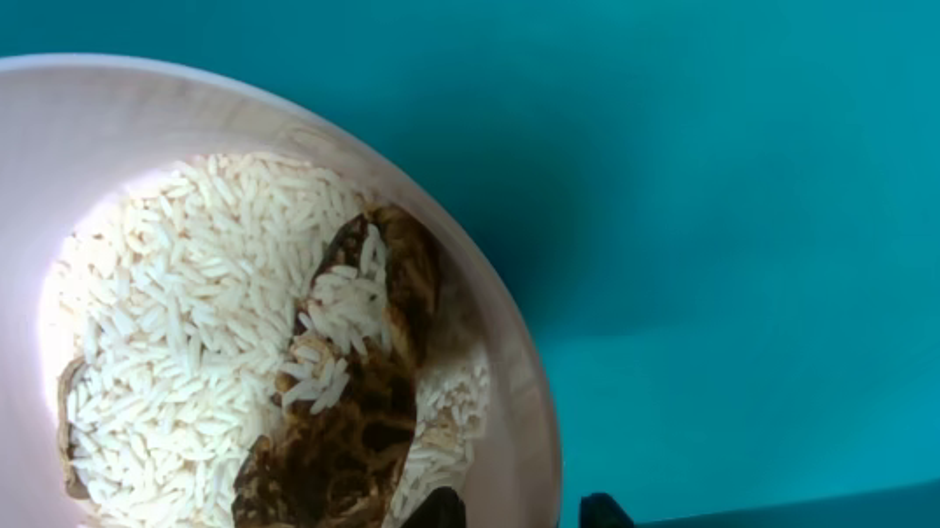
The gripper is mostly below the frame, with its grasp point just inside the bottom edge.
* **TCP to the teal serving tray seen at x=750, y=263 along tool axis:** 49 millimetres
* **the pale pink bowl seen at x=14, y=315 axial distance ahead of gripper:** 26 millimetres
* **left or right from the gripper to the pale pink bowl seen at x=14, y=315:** left
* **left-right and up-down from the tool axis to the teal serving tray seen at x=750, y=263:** 52 millimetres right, 27 millimetres up
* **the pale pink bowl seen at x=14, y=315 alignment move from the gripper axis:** 97 millimetres left, 25 millimetres up
